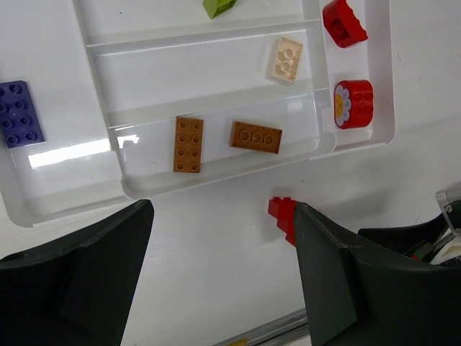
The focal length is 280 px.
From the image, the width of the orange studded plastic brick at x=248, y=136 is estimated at 3.2 cm.
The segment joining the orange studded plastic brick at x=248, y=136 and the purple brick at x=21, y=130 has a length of 24.6 cm.
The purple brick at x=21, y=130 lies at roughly 28.7 cm from the camera.
